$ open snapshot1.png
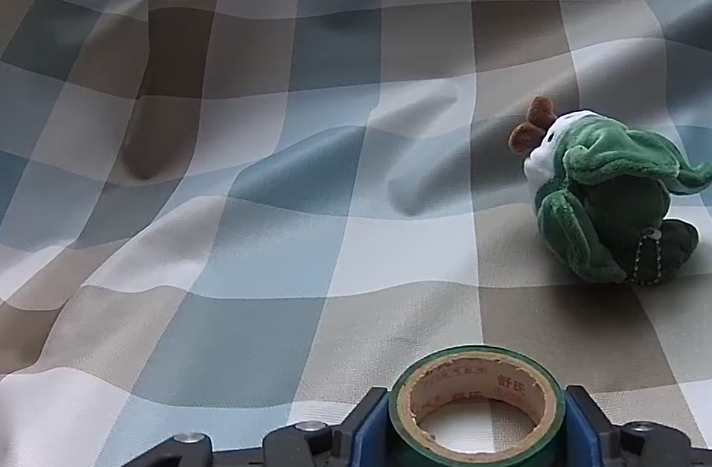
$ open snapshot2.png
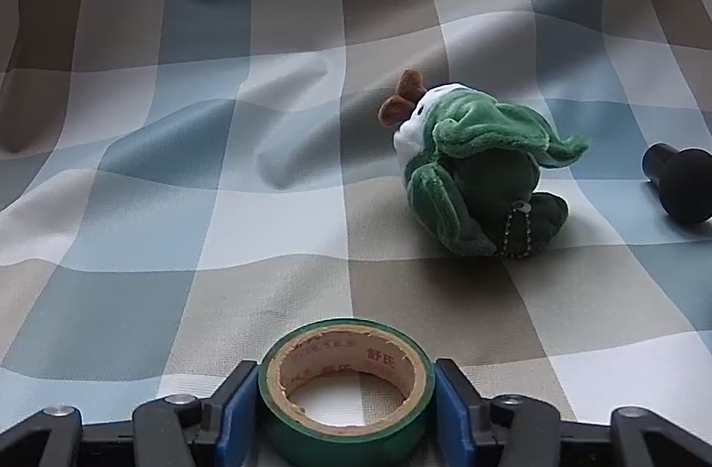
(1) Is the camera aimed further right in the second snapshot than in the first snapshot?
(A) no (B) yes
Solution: B
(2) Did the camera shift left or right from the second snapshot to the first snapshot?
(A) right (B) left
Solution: B
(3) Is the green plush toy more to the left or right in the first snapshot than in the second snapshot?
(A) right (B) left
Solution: A
